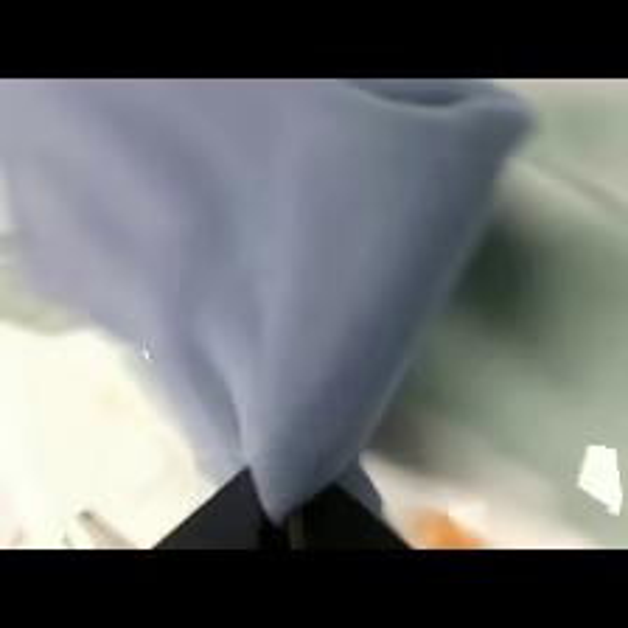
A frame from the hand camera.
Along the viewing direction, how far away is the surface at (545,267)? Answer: Maybe 15.9 cm.
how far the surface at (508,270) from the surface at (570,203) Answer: Roughly 2.6 cm.
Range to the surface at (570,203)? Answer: 14.7 cm or so.
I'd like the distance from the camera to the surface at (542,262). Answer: That's 15.9 cm.
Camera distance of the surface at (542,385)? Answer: Somewhere near 17.4 cm.
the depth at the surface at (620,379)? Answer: It's about 15.4 cm away.
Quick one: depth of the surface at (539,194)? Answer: Roughly 15.3 cm.
